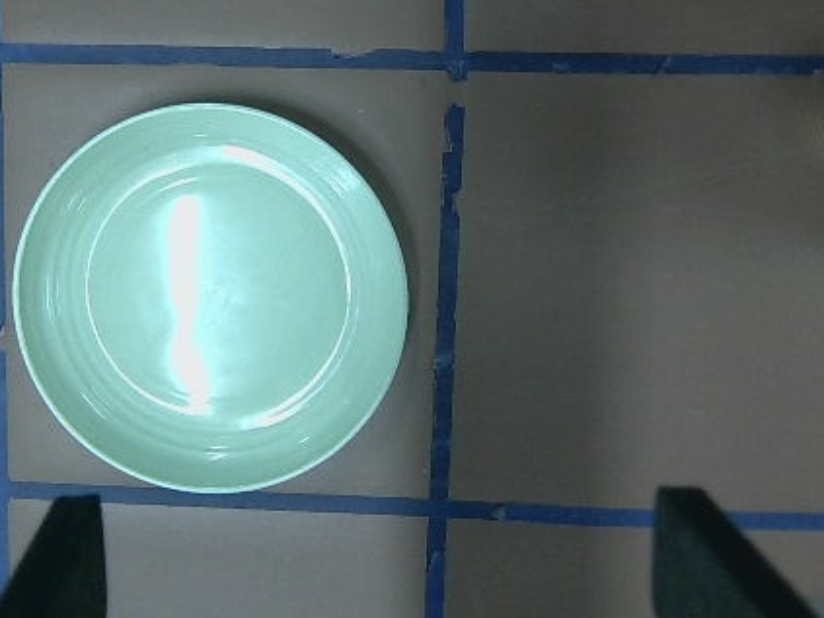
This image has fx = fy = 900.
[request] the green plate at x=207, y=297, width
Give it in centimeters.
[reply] 20.9 centimeters
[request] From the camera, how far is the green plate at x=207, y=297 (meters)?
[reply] 0.486 meters
